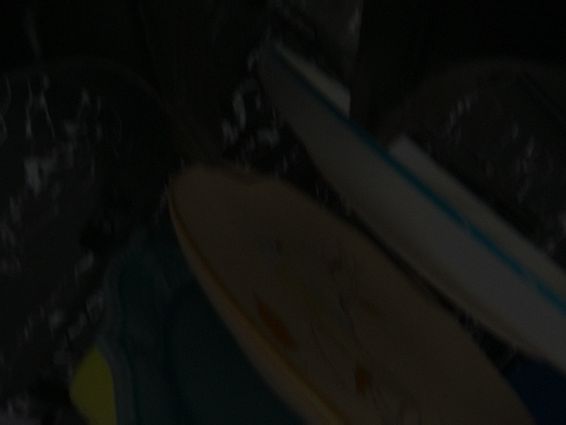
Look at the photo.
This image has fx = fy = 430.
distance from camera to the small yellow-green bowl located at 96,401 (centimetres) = 22.8
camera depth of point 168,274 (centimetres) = 20.8
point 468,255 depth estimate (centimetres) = 9.1
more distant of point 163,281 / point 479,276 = point 163,281
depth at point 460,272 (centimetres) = 9.4
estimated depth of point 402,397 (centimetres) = 17.4
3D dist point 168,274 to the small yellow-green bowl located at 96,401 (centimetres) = 8.7
